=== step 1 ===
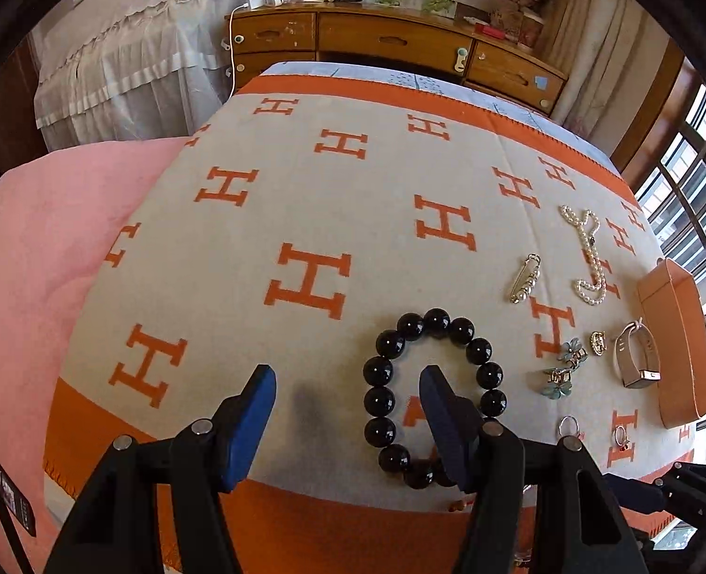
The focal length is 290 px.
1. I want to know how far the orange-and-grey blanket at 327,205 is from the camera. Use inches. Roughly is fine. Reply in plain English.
Approximately 8 inches.
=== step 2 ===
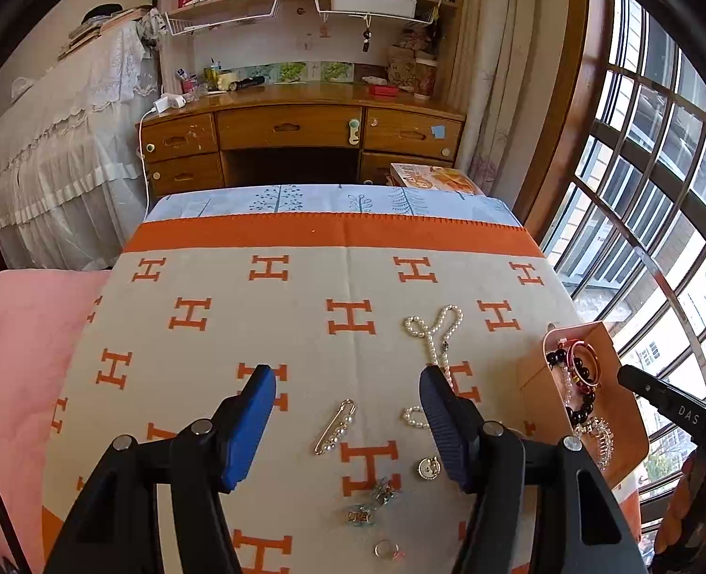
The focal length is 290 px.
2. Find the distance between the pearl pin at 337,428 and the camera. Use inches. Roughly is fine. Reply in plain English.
Estimated at 8 inches.
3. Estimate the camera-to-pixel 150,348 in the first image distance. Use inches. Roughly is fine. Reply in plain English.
I'd say 6 inches.
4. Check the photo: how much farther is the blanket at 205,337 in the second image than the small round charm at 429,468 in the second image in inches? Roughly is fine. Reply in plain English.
It's 3 inches farther away.
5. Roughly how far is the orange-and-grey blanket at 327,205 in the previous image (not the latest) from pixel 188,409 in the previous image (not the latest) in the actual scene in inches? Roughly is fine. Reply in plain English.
They're about 6 inches apart.
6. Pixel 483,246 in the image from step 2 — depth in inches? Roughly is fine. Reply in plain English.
Pixel 483,246 in the image from step 2 sits about 15 inches away.
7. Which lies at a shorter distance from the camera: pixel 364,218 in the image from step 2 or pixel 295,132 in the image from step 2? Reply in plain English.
That would be pixel 364,218 in the image from step 2.
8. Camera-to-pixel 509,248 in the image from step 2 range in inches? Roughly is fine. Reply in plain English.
I'd say 16 inches.
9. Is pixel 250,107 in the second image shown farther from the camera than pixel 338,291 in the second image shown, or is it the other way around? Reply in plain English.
Pixel 250,107 in the second image shown is farther.
